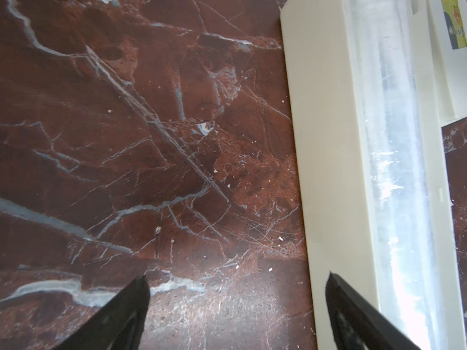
camera image wise should i go up or down to be aiming at the yellow-green label at <452, 15>

up

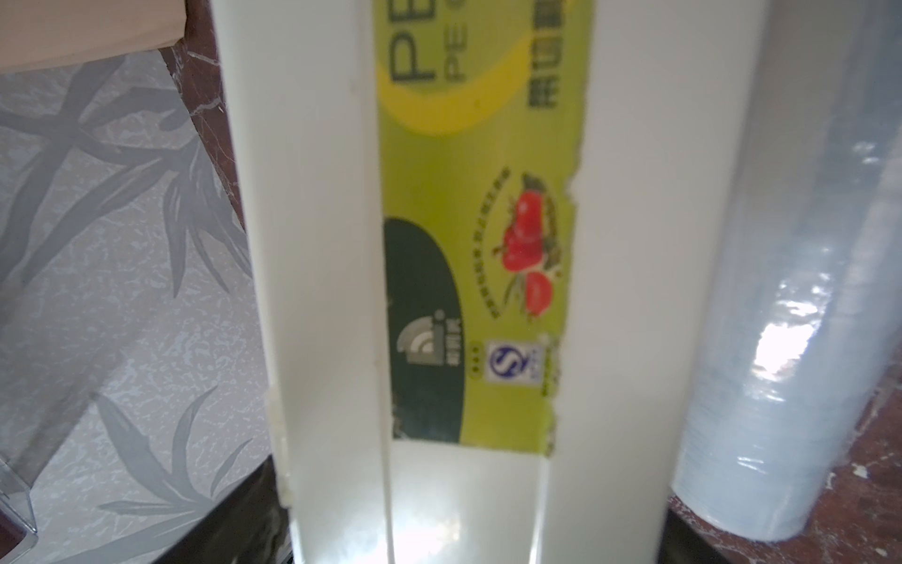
camera image wise should i go up or down to be aiming at the translucent plastic wrap roll at <806, 308>

up

